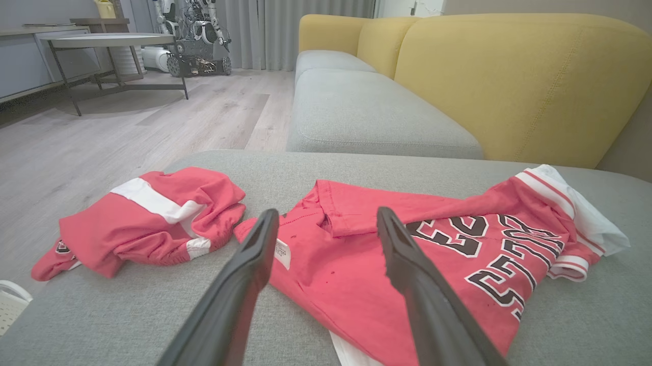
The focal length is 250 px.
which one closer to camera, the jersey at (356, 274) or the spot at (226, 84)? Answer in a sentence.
Of the jersey at (356, 274) and the spot at (226, 84), the lower depth value goes to the jersey at (356, 274).
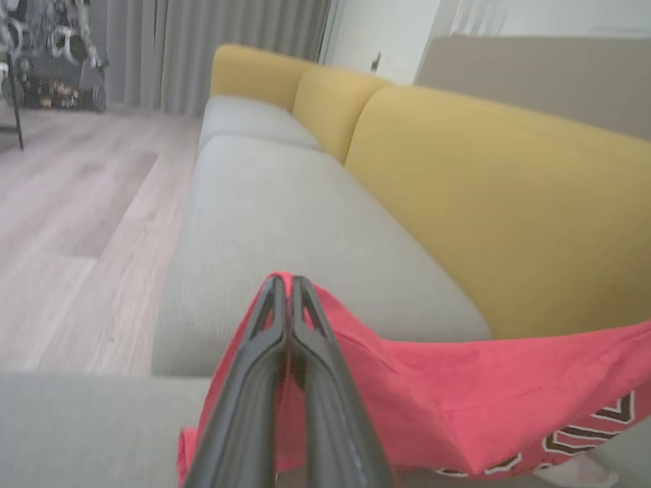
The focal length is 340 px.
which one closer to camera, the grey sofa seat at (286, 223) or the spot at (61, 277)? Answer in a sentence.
Of the grey sofa seat at (286, 223) and the spot at (61, 277), the lower depth value goes to the grey sofa seat at (286, 223).
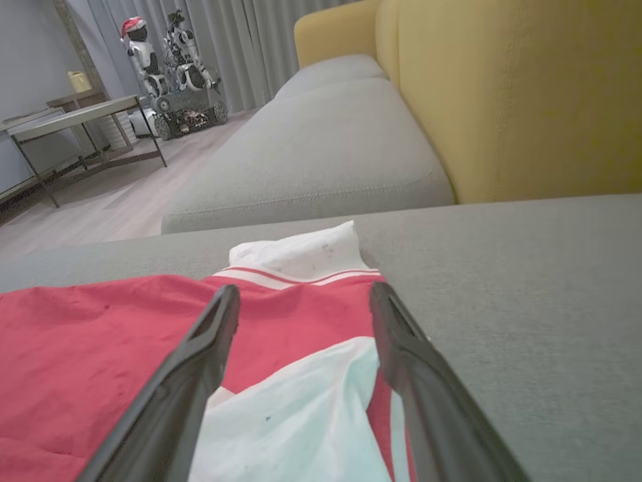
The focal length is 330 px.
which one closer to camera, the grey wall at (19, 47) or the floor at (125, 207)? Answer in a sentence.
Of the grey wall at (19, 47) and the floor at (125, 207), the lower depth value goes to the floor.
